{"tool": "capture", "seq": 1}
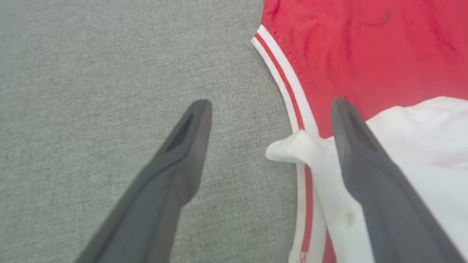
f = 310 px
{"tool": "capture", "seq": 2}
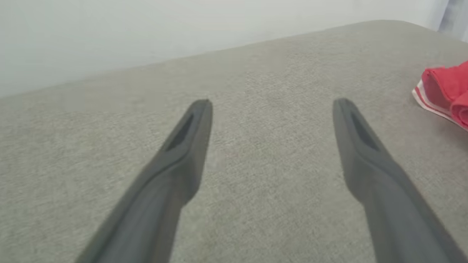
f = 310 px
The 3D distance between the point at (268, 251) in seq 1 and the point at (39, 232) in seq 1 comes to 12 cm.
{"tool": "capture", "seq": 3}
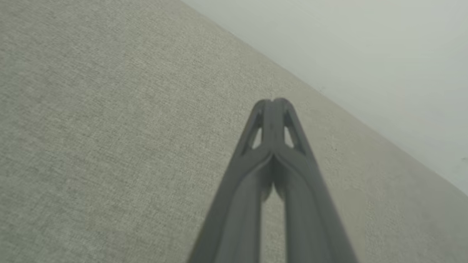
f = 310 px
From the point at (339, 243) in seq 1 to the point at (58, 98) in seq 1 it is 20 cm.
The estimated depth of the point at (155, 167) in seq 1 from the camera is 8 cm.
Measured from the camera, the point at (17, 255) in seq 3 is 17 cm away.
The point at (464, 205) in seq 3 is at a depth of 51 cm.
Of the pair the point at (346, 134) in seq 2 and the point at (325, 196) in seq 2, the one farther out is the point at (325, 196) in seq 2.
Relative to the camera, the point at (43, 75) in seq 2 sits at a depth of 50 cm.
